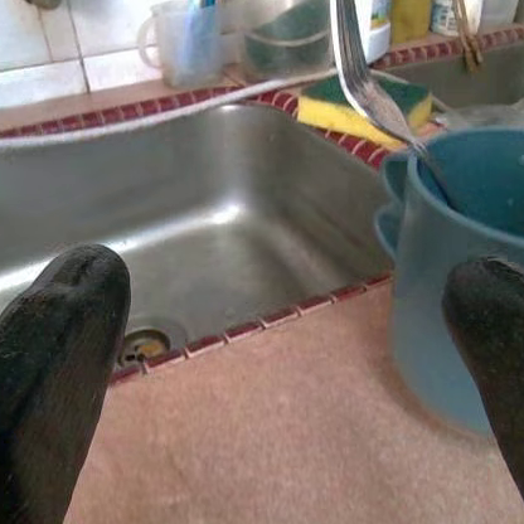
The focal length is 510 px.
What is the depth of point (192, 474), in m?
0.19
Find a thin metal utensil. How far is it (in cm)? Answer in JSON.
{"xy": [364, 93], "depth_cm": 17.1}
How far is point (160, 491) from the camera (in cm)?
18.2
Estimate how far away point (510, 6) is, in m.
0.69
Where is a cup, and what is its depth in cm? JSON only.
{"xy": [188, 30], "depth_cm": 51.1}
